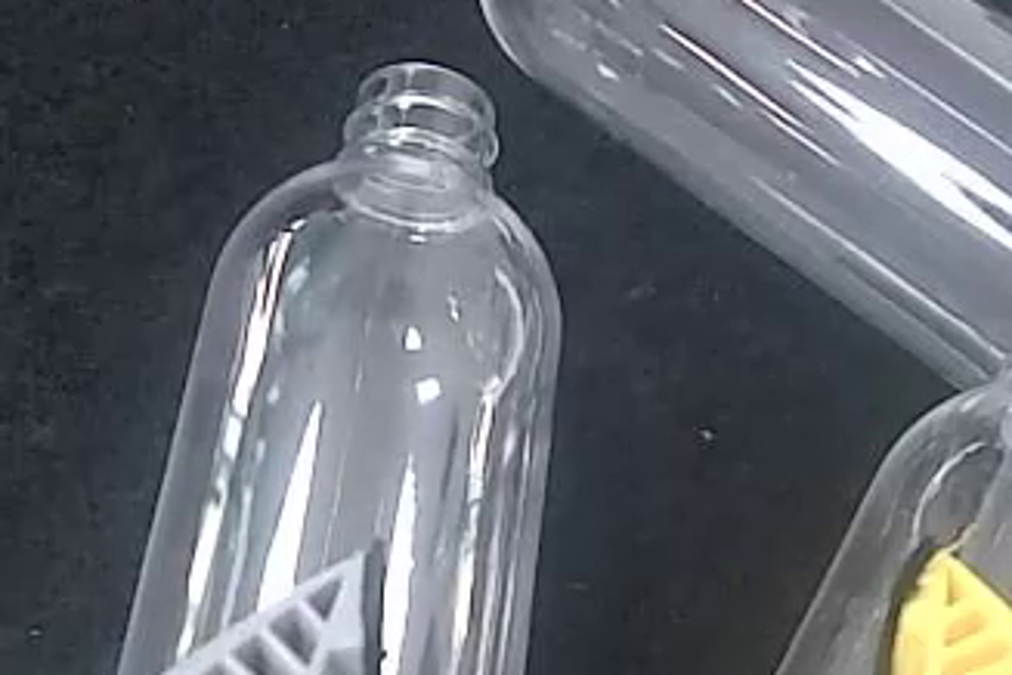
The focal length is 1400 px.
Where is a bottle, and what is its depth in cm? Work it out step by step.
Location: (372, 363)
Opposite edges: (154, 533), (529, 575)
Apparent span = sqrt((529 - 154)^2 + (575 - 533)^2) = 377 px
True span ≈ 4.7 cm
Depth = focal length * true span / apparent span = 1400 * 4.7 / 377 = 17.5 cm
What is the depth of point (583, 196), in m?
0.209
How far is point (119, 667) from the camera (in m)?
0.169
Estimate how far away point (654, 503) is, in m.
0.190
